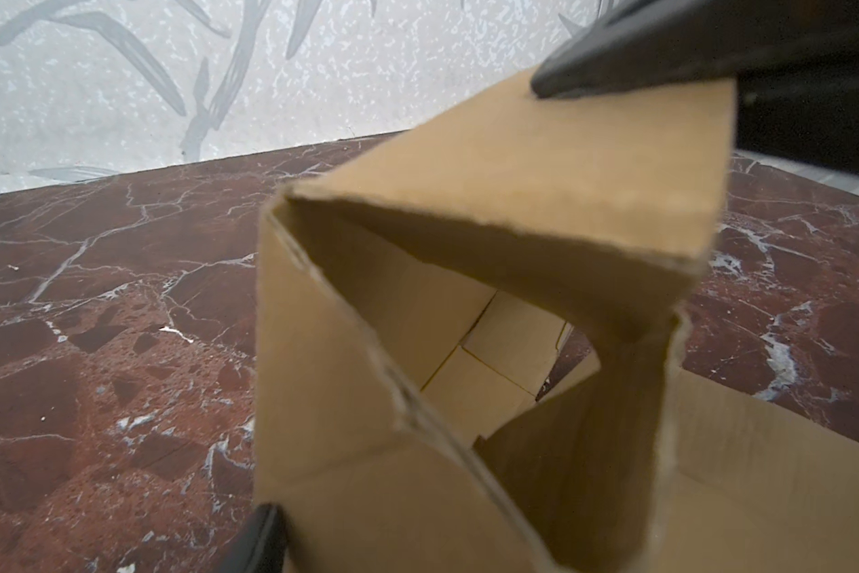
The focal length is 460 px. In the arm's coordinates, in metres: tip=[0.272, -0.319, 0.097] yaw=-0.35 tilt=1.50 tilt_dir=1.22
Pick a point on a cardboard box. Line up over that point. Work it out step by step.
Cardboard box: at (505, 535)
Going straight down, the gripper lands: below the picture
Offset right in the picture ≈ 0.015 m
Offset up in the picture ≈ -0.026 m (measured parallel to the ground, though from here the point appears above the landing spot)
Picture right, in the arm's axes = (cos(yaw), sin(yaw)) = (cos(-0.35), sin(-0.35)) = (0.939, -0.343)
Picture up, in the arm's axes = (-sin(yaw), cos(yaw)) = (0.343, 0.939)
Move = offset right × picture right + offset up × picture up = 0.015 × (0.939, -0.343) + (-0.026) × (0.343, 0.939) = (0.005, -0.030) m
Goal = tip + move = (0.272, -0.319) + (0.005, -0.030) = (0.277, -0.349) m
Length of the move = √(0.005² + (-0.030)²) = 0.030 m
Lined up before moving (within 0.02 m)? 0.030 ≥ 0.02, so no
